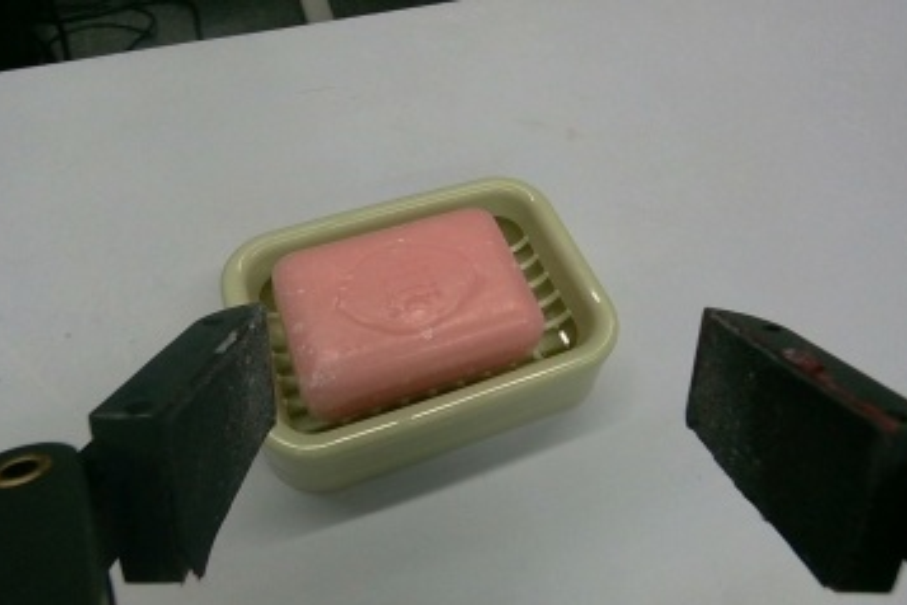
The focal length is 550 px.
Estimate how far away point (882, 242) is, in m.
0.247
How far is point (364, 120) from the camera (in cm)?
26.9
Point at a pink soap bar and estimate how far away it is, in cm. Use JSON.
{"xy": [410, 308], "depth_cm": 16.6}
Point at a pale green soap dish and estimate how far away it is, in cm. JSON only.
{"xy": [323, 456], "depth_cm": 15.8}
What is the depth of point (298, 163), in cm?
25.3
